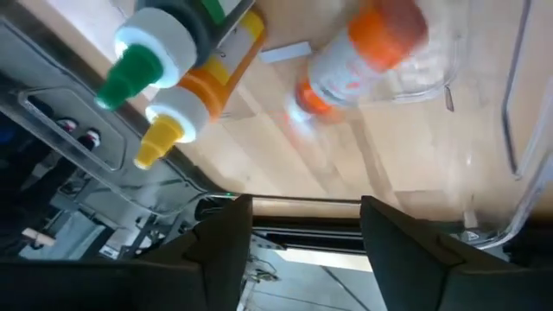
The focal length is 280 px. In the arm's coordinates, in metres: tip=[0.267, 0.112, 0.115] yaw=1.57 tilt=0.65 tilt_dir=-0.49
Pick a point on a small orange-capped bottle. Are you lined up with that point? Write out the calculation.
Small orange-capped bottle: at (363, 52)
Going straight down, the gripper lands at: (347, 79)
Error right in the picture ≈ 0.005 m
Error up in the picture ≈ 0.019 m
Picture right, in the arm's axes = (cos(yaw), sin(yaw)) = (cos(1.57), sin(1.57)) = (0.001, 1.000)
Picture up, in the arm's axes = (-sin(yaw), cos(yaw)) = (-1.000, 0.001)
Move = error right · picture right + error up · picture up = 0.005 · (0.001, 1.000) + 0.019 · (-1.000, 0.001) = (-0.019, 0.005) m
Goal = tip + move = (0.267, 0.112) + (-0.019, 0.005) = (0.248, 0.117) m
Length of the move = √((-0.019)² + 0.005²) = 0.01965 m
Lined up (within 0.02 m)? 0.01965 < 0.02, so yes
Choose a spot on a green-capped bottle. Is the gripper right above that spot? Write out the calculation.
Green-capped bottle: at (142, 52)
Going straight down, the gripper lands at: (347, 79)
Error right in the picture ≈ -0.070 m
Error up in the picture ≈ 0.042 m
Picture right, in the arm's axes = (cos(yaw), sin(yaw)) = (cos(1.57), sin(1.57)) = (0.001, 1.000)
Picture up, in the arm's axes = (-sin(yaw), cos(yaw)) = (-1.000, 0.001)
Move = error right · picture right + error up · picture up = -0.070 · (0.001, 1.000) + 0.042 · (-1.000, 0.001) = (-0.042, -0.070) m
Goal = tip + move = (0.267, 0.112) + (-0.042, -0.070) = (0.225, 0.042) m
Length of the move = √((-0.042)² + (-0.070)²) = 0.082 m
Lined up (within 0.02 m)? 0.082 ≥ 0.02, so no
